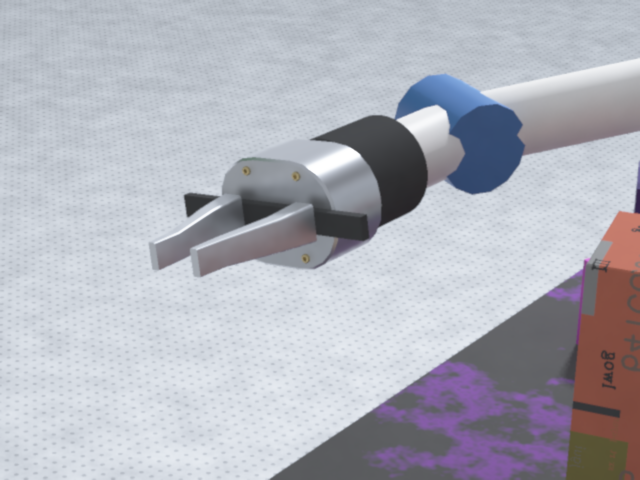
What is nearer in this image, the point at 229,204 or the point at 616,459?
the point at 616,459

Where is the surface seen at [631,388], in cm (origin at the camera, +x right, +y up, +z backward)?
(14.9, -7.1, -82.4)

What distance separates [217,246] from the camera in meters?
0.837

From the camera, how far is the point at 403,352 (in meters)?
2.693

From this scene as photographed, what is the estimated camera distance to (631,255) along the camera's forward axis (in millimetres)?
819

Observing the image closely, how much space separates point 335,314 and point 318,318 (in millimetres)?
32

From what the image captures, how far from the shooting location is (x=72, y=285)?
113.76 inches

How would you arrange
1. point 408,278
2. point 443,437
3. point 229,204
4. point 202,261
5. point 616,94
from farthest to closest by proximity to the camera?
1. point 408,278
2. point 443,437
3. point 616,94
4. point 229,204
5. point 202,261

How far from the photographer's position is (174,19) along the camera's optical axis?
437.9 centimetres

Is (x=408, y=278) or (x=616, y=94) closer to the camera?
(x=616, y=94)

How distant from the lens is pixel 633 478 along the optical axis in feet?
2.759

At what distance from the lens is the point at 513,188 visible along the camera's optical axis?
335.3 cm

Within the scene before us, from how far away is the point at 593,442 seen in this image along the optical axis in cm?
84.2

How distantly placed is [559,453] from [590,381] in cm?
23.1

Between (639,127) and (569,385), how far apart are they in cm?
20.4

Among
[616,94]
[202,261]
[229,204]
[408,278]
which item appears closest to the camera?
[202,261]

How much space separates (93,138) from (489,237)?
910mm

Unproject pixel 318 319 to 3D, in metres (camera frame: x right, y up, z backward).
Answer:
(-0.002, -0.129, -2.794)

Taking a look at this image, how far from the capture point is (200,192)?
329.2cm

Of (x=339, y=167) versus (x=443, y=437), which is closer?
(x=339, y=167)

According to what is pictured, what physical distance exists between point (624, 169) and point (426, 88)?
8.237ft

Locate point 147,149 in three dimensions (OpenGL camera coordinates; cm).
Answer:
(-35.1, 18.4, -350.1)

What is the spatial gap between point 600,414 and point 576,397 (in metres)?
0.014
